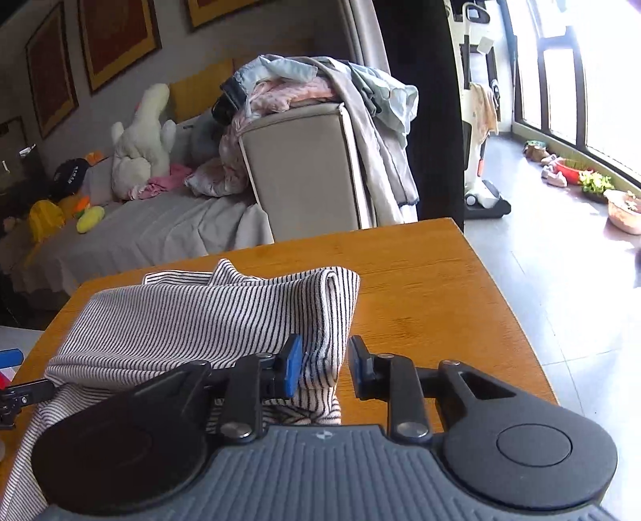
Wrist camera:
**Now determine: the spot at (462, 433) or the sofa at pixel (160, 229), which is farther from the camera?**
The sofa at pixel (160, 229)

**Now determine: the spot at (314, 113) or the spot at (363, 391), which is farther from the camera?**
The spot at (314, 113)

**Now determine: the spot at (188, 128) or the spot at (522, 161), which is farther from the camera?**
The spot at (522, 161)

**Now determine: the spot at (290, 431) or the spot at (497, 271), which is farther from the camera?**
The spot at (497, 271)

